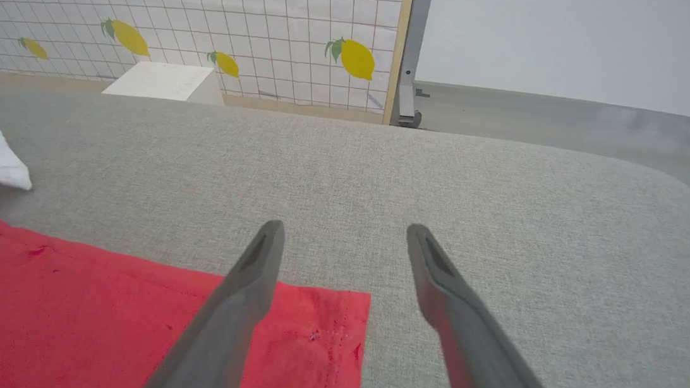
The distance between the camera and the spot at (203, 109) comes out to 0.33 metres.
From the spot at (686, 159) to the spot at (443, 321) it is 1.20 metres.
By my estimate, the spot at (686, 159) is 0.85 metres from the camera.
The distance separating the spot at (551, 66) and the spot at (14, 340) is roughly 1.12 metres.
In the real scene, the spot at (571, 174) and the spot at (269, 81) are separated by 0.73 metres, point to point.
